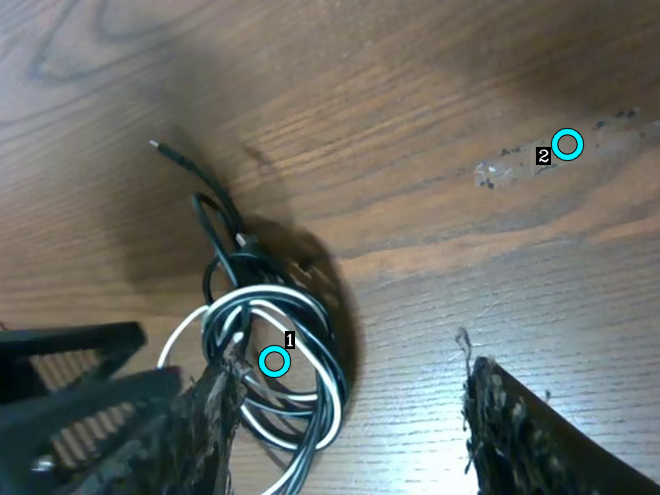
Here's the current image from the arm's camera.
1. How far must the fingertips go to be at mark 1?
20.0 centimetres
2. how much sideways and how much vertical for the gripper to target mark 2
10.4 centimetres right / 2.8 centimetres up
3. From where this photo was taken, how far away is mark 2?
20.7 centimetres
